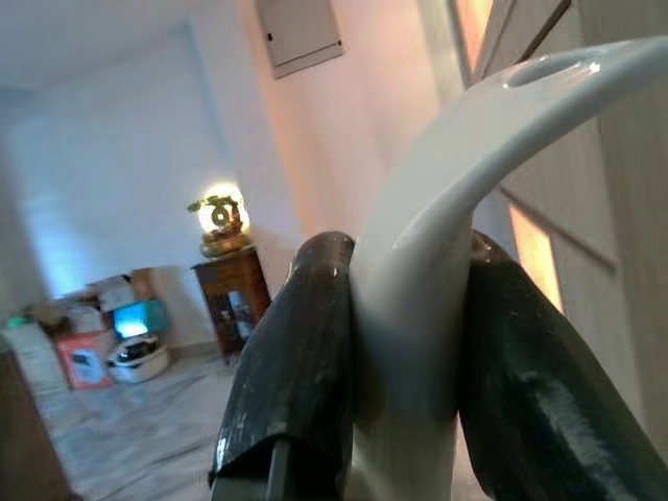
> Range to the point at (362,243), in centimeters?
Close to 6.9 cm.
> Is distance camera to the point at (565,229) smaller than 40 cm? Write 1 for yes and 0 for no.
0
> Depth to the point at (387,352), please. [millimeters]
I'd estimate 66 mm.
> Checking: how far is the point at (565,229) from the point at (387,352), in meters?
I'd say 0.872 m.
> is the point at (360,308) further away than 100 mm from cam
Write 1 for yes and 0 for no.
0
